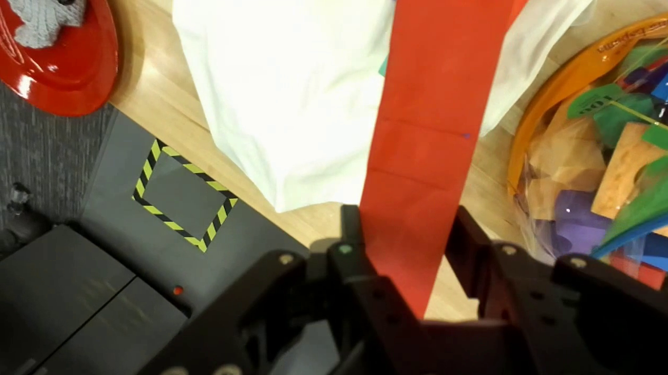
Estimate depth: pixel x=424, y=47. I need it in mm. 134 mm
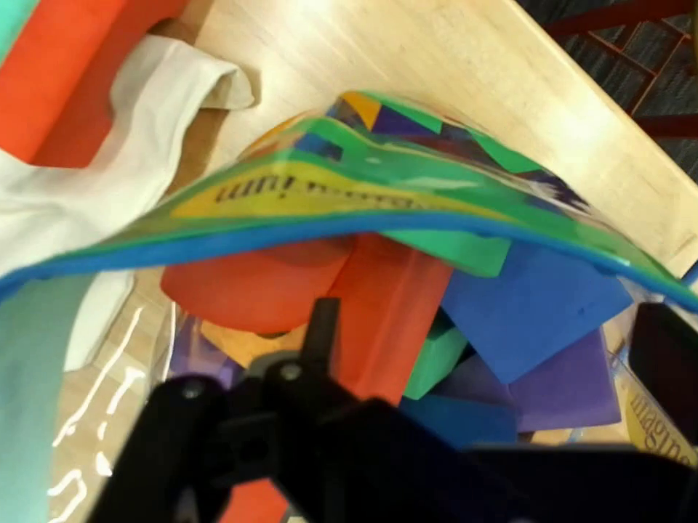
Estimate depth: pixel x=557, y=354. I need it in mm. 269 mm
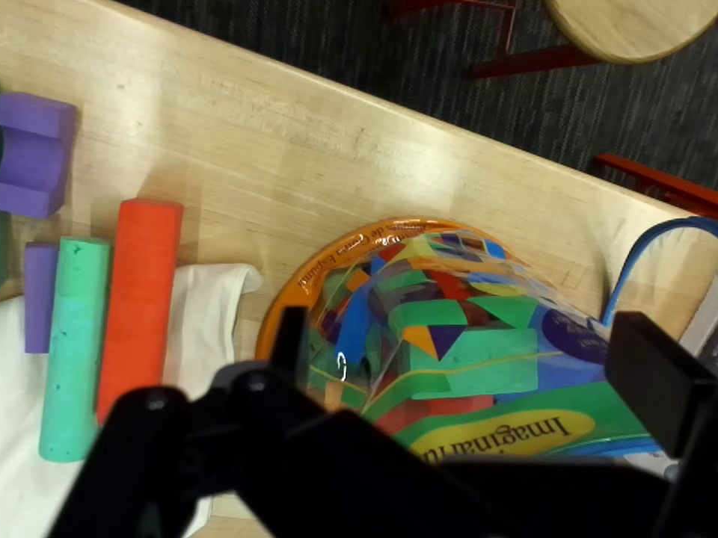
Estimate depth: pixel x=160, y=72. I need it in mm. 396 mm
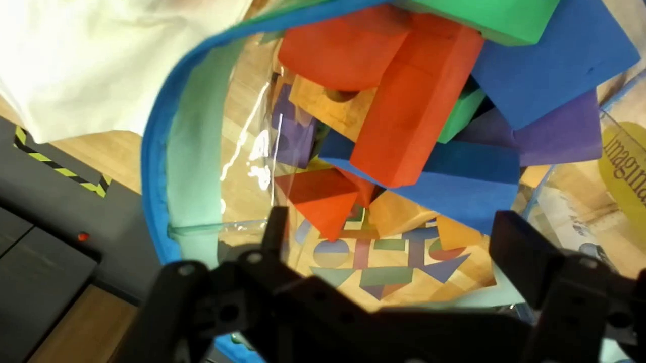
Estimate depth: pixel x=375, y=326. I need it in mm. 78 mm
